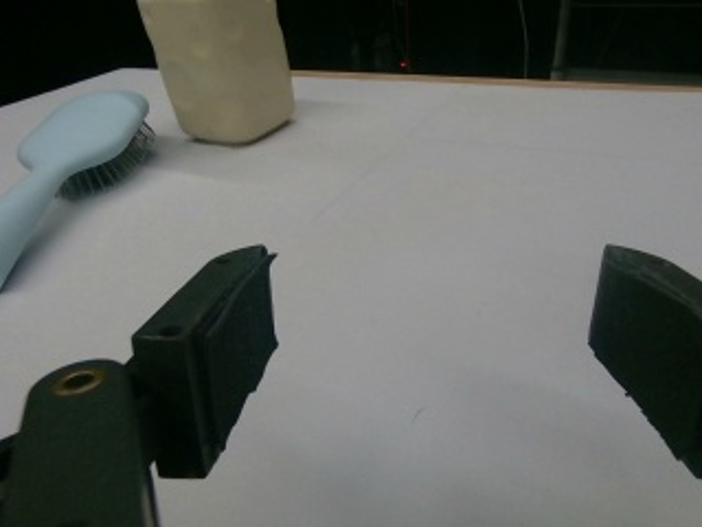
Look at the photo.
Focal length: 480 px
From the camera, how far is the spot at <277, 249>?

about 256 mm

How far off is the cream cup located at <220, 66> from whoever took this picture?

about 351 mm

Could you work out the distance between the spot at <277, 249> and the cream cup located at <220, 66>?

about 173 mm

Now determine: the spot at <461, 45> or the spot at <31, 174>, which is farther from the camera?

the spot at <461, 45>

Need depth of the spot at <347, 352> from the camera.

about 186 mm

